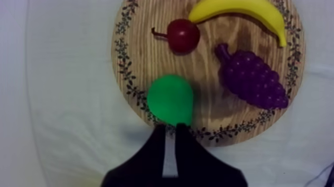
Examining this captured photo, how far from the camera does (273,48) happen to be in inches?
10.67

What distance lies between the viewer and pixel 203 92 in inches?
12.21

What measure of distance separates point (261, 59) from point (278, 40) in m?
0.064

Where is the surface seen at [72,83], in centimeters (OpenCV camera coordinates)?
(-18.9, -2.2, 35.2)

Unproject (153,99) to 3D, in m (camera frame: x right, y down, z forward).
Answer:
(-0.019, 0.006, 0.269)

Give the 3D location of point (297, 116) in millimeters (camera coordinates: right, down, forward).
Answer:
(238, 41, 289)

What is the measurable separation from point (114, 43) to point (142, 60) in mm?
56

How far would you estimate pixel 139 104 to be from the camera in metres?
0.323

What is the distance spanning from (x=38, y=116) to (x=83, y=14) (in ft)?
0.886

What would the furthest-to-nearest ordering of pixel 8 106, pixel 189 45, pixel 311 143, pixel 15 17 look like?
pixel 8 106 → pixel 15 17 → pixel 311 143 → pixel 189 45

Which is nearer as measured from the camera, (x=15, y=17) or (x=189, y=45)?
(x=189, y=45)

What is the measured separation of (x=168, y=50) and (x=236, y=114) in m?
0.154

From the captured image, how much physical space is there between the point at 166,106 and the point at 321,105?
29.1cm

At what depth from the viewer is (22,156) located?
443 mm

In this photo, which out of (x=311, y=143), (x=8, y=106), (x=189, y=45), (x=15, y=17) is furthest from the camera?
(x=8, y=106)

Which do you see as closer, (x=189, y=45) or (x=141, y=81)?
(x=189, y=45)

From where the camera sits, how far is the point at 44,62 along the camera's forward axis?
0.355m

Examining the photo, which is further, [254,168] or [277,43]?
[254,168]

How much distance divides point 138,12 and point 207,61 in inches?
5.46

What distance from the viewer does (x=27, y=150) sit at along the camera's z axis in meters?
0.427

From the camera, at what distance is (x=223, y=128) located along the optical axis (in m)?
0.309

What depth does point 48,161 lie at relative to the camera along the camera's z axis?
16.54 inches

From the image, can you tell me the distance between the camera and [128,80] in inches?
12.52
